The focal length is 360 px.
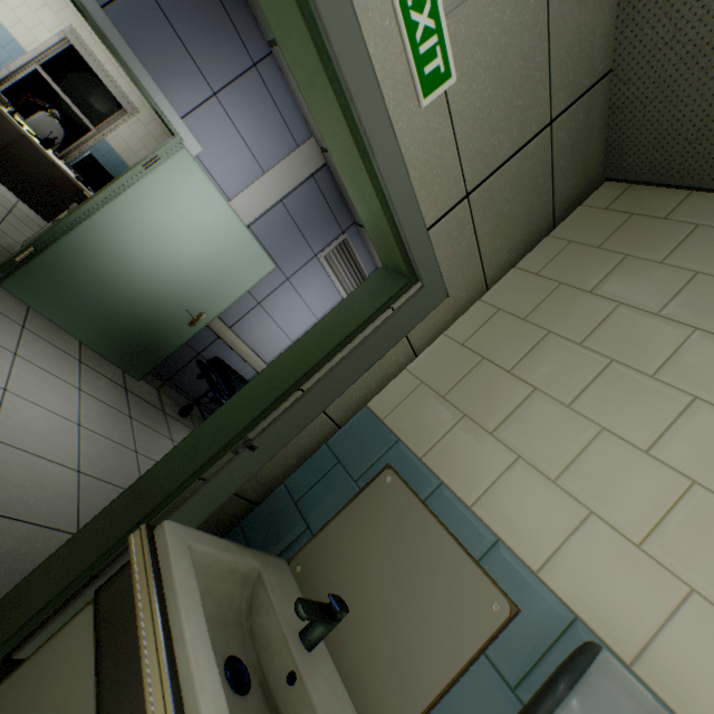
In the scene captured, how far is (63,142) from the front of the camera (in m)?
6.56

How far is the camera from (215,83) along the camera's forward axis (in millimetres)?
3332

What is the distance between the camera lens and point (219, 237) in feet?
12.5

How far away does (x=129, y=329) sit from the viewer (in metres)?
3.74

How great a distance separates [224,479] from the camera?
54.1 inches

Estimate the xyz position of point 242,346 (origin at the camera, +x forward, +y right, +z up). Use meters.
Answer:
(4.70, -1.51, 0.14)

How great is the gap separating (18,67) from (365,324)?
840cm

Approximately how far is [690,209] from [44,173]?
707 cm

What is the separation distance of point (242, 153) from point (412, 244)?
324 centimetres

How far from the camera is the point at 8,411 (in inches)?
85.7

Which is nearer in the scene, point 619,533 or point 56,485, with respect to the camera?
point 619,533

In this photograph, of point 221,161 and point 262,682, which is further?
point 221,161

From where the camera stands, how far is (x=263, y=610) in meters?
1.05

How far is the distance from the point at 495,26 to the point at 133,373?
4.22 metres

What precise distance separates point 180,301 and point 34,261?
120cm

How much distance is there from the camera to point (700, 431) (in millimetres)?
1066

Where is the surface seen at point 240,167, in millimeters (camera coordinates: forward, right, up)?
(3768, -1230, 1996)

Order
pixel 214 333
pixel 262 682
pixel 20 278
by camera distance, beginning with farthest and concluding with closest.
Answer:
pixel 214 333
pixel 20 278
pixel 262 682

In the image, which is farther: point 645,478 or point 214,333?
point 214,333

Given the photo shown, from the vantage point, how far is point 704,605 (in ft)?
2.83

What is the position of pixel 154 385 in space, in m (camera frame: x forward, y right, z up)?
(4.33, -2.46, -0.35)

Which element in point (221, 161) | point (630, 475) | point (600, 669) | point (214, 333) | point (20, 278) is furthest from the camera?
point (214, 333)

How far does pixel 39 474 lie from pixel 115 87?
759 centimetres
